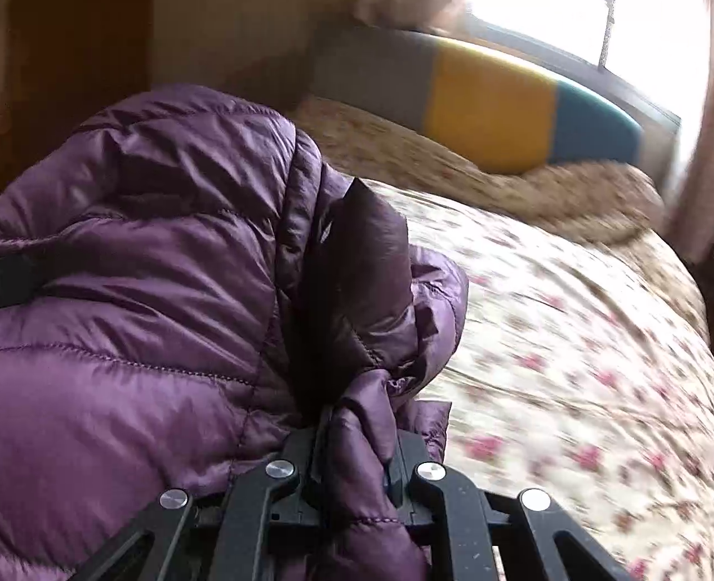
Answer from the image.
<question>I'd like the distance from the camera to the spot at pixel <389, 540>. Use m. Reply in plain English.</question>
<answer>The distance from the camera to the spot at pixel <389, 540> comes out to 0.049 m.</answer>
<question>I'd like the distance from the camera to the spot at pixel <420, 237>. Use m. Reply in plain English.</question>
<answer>The distance from the camera to the spot at pixel <420, 237> comes out to 0.417 m.</answer>
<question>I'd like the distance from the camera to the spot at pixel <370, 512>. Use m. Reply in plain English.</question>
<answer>The distance from the camera to the spot at pixel <370, 512> comes out to 0.055 m.</answer>
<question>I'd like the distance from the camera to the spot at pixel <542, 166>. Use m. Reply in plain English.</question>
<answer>The distance from the camera to the spot at pixel <542, 166> comes out to 0.869 m.</answer>
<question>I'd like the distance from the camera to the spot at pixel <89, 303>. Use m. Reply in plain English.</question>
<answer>The distance from the camera to the spot at pixel <89, 303> comes out to 0.075 m.</answer>
